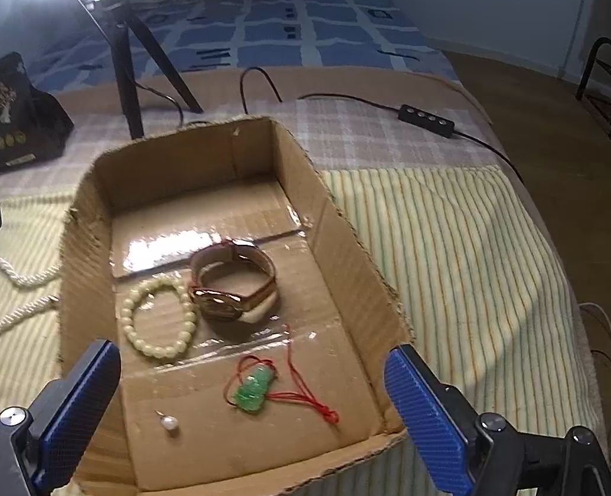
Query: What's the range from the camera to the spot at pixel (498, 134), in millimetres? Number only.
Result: 1062
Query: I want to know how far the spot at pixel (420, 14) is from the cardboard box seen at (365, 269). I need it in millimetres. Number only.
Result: 1655
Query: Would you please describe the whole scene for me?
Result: A cardboard box holding a few pieces of jewellery and a watch sits on a striped cloth, with two blue-padded gripper fingers in the foreground. Behind it are a black stand, a dark cable with a small inline controller, and blue patterned fabric. A dark bag and a white rope-like cord are at the left, and a brown floor shows at the right.
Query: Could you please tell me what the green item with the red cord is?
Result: A green pendant
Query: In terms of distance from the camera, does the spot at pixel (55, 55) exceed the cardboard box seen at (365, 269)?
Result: Yes
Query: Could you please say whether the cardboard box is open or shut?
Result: The cardboard box is open at the top.
